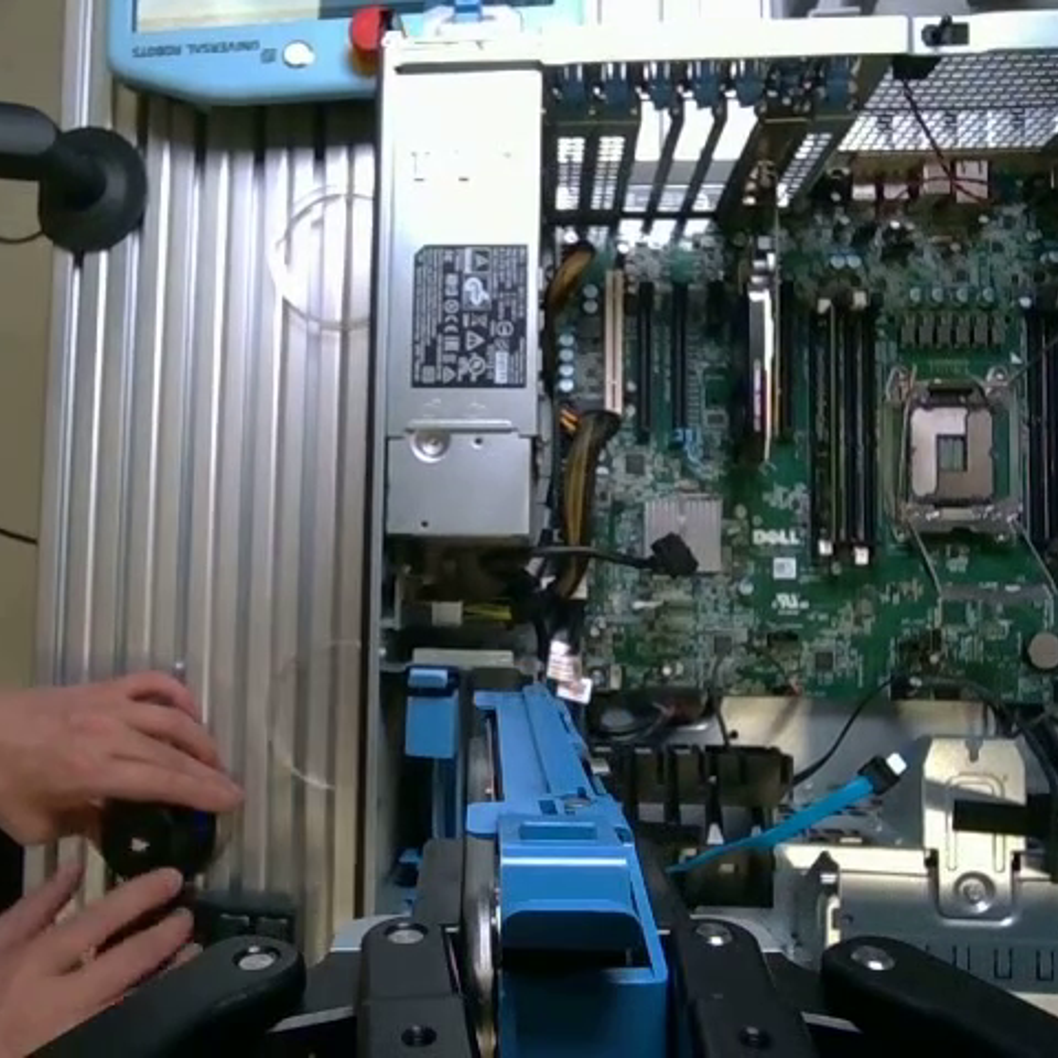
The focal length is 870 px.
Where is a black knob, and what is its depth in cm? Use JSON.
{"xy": [146, 838], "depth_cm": 50.6}
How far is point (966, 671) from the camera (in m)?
0.500
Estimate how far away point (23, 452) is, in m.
1.480
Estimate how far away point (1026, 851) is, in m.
0.415
